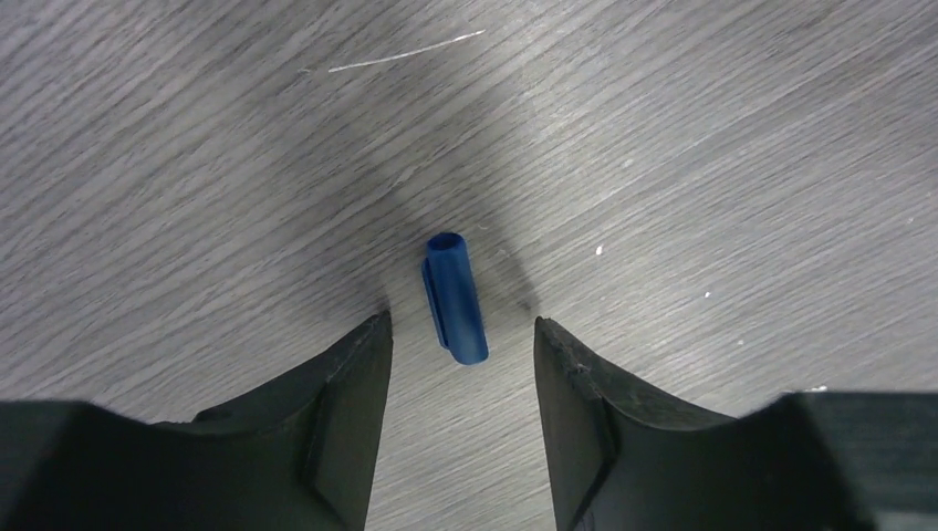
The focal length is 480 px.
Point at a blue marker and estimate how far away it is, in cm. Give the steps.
Position in the image: (447, 282)
Endpoints: (430, 305), (476, 294)
Size in the image = √((476 - 430)² + (305 - 294)²) = 47 px
Real size ≈ 1.4 cm
Distance = focal length · real size / size in the image = 480 · 1.4 / 47 = 14.3 cm
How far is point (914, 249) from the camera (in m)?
0.160
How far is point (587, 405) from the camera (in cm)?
8.1
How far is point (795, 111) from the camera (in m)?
0.129
